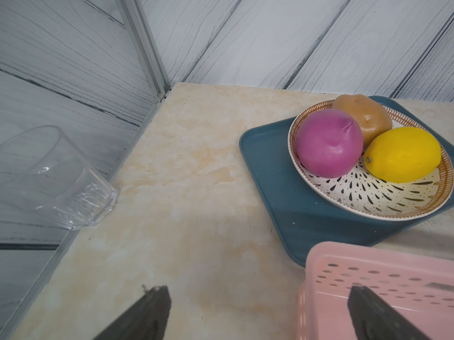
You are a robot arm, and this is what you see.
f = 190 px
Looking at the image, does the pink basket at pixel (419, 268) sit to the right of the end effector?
yes
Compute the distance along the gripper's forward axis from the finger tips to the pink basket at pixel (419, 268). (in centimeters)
Estimated 3 cm.
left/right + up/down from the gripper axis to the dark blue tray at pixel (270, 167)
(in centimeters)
The sideways and vertical offset from the gripper's axis to the dark blue tray at pixel (270, 167) is 3 cm right and 3 cm down.
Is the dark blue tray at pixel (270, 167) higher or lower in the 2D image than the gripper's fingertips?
In the 2D image, the dark blue tray at pixel (270, 167) appears higher than the gripper's fingertips.
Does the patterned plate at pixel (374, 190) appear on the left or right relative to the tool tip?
right
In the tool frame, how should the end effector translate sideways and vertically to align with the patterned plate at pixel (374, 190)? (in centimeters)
Move the gripper 16 cm right and 4 cm down.
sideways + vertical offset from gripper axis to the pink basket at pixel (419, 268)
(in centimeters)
The in-plane displacement from the gripper axis to the pink basket at pixel (419, 268) amounts to 11 cm right and 2 cm down.
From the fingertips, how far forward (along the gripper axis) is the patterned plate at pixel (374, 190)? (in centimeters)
Something like 15 cm.
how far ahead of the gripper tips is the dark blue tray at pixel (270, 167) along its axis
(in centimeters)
Approximately 19 cm.
